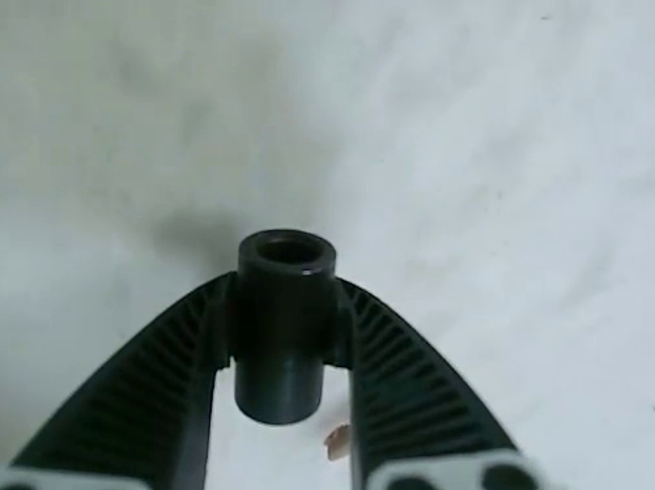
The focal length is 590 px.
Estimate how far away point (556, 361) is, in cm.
15.8
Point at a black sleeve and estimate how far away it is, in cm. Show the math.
Pixel: (285, 348)
Opposite edges: (289, 230), (289, 424)
Size in pixels = 424 - 230 = 194 px
True size ~ 4.1 cm
Depth = focal length * true size / size in pixels = 590 * 4.1 / 194 = 12.5 cm
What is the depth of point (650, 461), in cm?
17.0
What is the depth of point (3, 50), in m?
0.127
